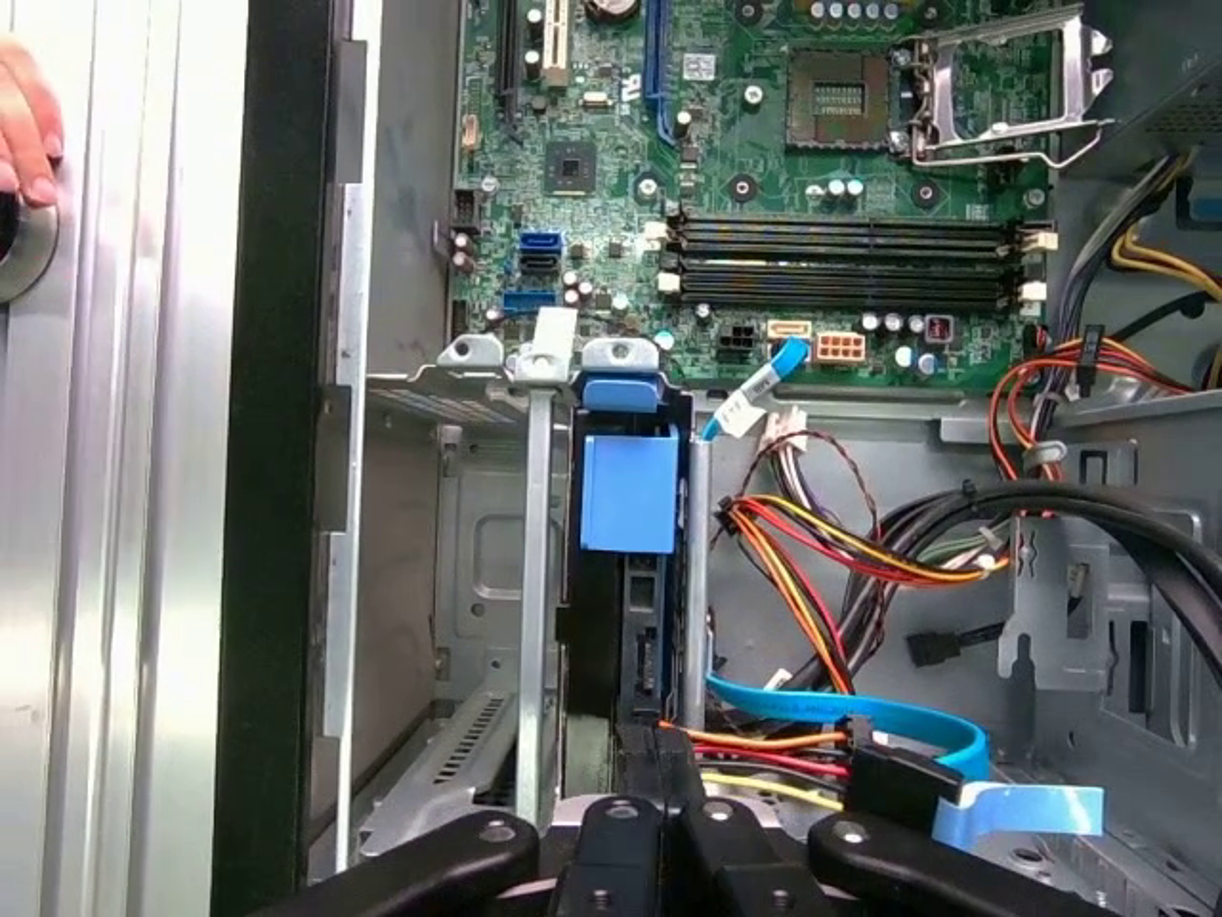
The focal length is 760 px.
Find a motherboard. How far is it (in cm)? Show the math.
Location: (694, 172)
Edge pixels: (455, 195), (1049, 195)
Size in pixels = 1049 - 455 = 594 px
Actual size ≈ 24.6 cm
Depth = focal length · actual size / size in pixels = 760 · 24.6 / 594 = 31.5 cm
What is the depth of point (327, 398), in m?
0.165
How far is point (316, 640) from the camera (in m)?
0.162
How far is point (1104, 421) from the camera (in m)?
0.263
